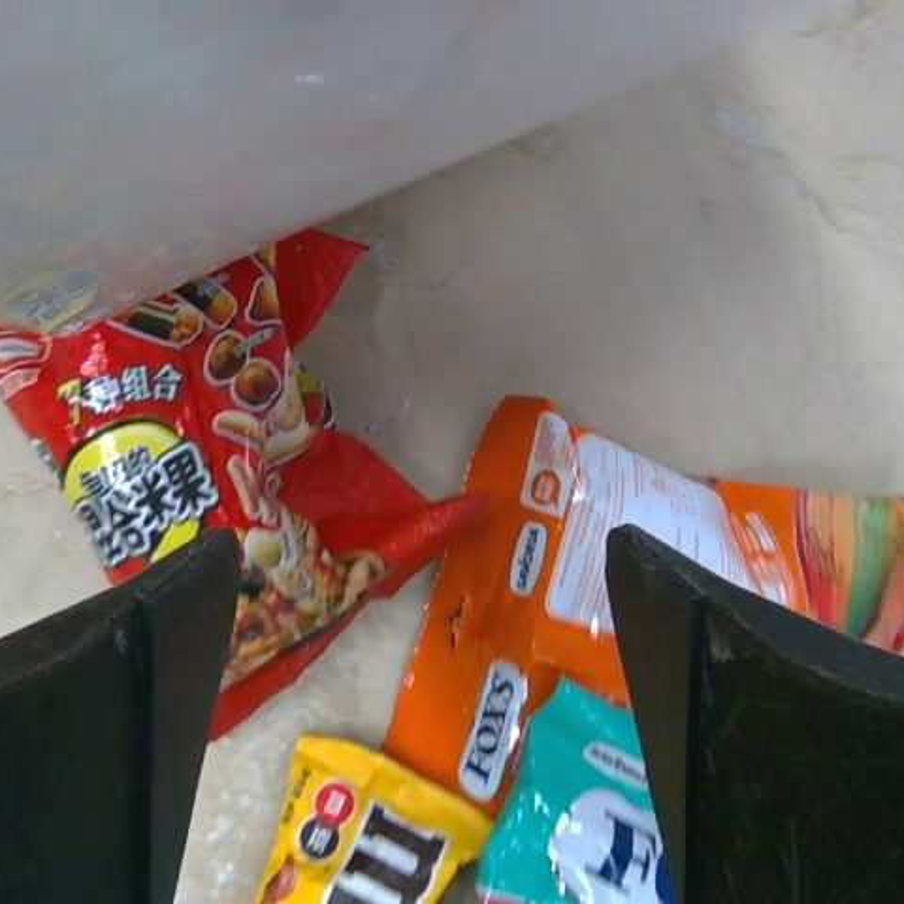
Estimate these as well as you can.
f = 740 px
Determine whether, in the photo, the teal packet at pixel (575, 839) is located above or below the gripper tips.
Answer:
Below
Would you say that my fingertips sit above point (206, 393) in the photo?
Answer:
No
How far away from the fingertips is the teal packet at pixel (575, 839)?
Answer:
~12.1 centimetres
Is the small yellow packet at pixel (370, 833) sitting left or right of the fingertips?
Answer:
Left
